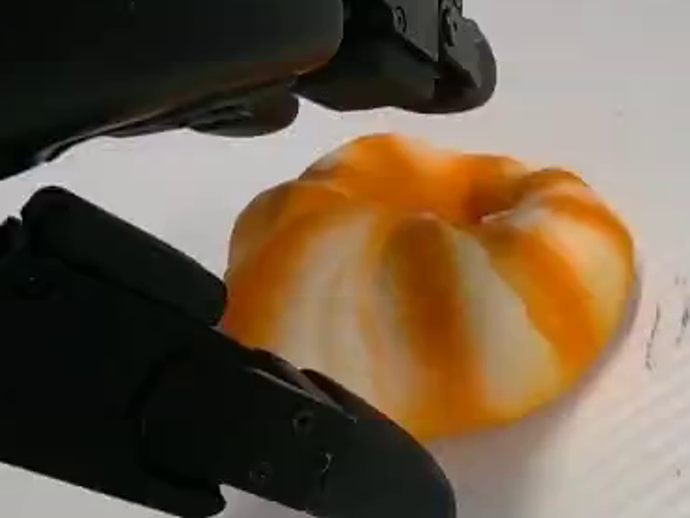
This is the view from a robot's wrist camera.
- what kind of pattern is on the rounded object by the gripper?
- It has orange and cream stripes running down its sides from the dip in the top.
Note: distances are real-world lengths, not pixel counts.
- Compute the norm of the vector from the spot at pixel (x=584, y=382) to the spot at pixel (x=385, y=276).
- 5.7 centimetres
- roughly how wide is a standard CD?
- A standard CD is 12 cm in diameter.
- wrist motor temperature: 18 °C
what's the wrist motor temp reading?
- The wrist motor is reading 18 °C.
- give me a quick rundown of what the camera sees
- Black gripper fingers come in from the left, above and below a rounded, lobed orange and cream object with a dip in its top. It's sitting on a whitish surface that has a few dark marks at the right.
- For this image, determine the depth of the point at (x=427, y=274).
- 16.1 centimetres
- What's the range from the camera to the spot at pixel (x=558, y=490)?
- 16.2 centimetres
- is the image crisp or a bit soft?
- It's a bit soft, with fine detail smeared on the object and surface.
